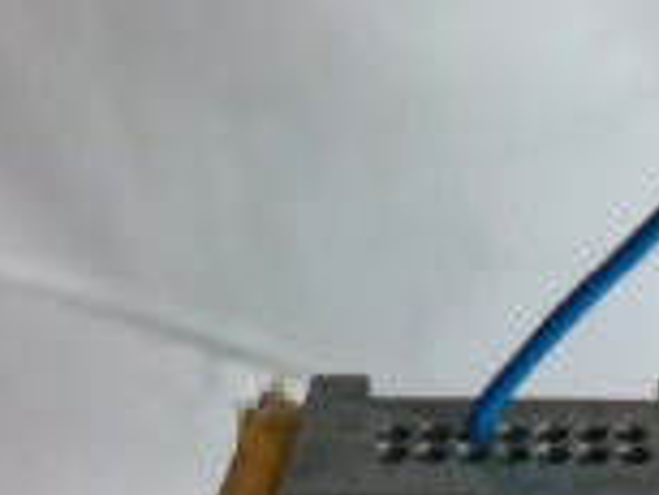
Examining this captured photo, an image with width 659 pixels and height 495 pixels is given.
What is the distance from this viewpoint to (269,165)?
42.5 centimetres

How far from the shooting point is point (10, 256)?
0.499 meters

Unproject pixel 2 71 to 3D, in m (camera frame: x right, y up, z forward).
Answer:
(-0.112, 0.061, 0.468)

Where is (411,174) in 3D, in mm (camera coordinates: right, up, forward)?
(25, 22, 397)

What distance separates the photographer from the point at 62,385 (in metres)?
0.512

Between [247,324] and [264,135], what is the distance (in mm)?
71

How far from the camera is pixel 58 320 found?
50.0cm

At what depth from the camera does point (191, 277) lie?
460 millimetres

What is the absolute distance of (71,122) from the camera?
461 millimetres

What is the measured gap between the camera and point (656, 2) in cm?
34.0

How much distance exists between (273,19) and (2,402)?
0.215m

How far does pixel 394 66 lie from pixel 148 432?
187 millimetres

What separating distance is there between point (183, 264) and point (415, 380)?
0.093 metres

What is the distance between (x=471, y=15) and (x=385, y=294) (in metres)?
0.099

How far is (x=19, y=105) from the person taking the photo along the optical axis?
470 millimetres

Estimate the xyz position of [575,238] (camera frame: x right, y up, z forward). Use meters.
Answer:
(0.072, 0.003, 0.377)

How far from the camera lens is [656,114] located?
0.351 meters
